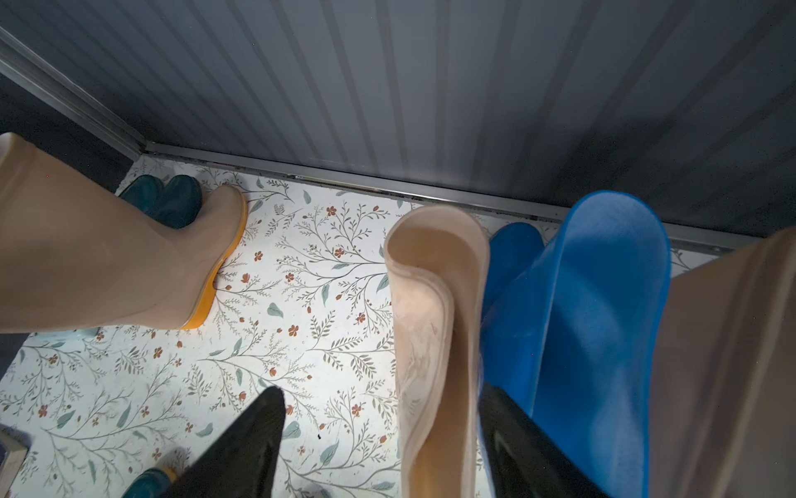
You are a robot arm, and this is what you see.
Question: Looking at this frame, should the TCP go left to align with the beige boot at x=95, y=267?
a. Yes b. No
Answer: a. Yes

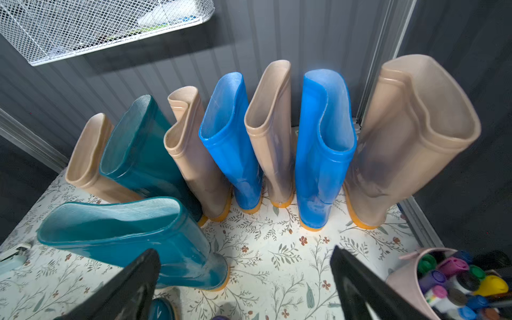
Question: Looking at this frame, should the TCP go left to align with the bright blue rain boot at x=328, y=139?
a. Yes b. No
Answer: b. No

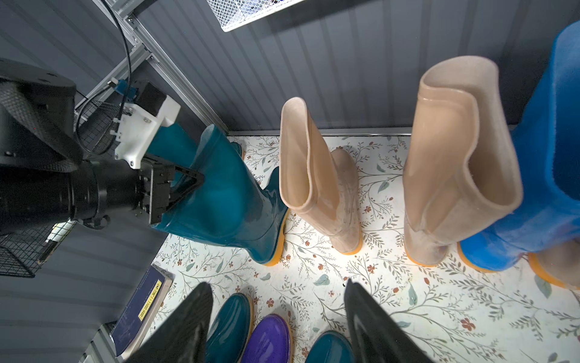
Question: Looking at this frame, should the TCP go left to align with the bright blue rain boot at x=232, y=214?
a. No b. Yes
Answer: b. Yes

